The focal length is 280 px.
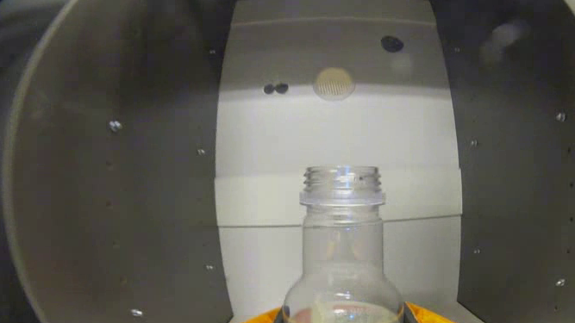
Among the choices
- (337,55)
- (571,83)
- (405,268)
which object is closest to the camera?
(571,83)

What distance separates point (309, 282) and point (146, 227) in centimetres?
17.2

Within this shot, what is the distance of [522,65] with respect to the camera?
0.17 meters

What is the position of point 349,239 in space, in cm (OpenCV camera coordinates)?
(2.5, 3.7, 10.8)

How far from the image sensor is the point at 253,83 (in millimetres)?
403

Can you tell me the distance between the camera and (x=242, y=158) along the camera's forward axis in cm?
38.2

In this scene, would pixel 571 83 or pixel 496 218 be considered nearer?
pixel 571 83

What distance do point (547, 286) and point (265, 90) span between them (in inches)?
16.98

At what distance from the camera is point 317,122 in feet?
1.24

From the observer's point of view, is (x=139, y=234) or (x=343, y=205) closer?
(x=343, y=205)

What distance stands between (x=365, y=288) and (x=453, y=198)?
0.30 meters

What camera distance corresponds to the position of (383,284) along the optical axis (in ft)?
0.35

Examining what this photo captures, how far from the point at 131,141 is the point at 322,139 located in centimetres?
24.4

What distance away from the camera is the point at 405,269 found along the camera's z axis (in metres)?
0.32

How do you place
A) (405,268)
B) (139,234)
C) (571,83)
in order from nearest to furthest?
1. (571,83)
2. (139,234)
3. (405,268)

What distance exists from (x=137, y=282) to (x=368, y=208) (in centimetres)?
19.9

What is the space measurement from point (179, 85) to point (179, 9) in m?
0.11

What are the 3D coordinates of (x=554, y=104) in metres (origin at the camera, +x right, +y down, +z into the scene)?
(0.195, -0.058, 0.131)

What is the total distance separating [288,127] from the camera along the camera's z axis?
0.38 metres

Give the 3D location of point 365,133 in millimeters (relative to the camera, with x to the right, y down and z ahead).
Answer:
(104, -44, 364)

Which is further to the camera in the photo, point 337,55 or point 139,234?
point 337,55

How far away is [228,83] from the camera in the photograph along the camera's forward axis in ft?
1.34

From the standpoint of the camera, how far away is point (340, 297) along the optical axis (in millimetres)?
102
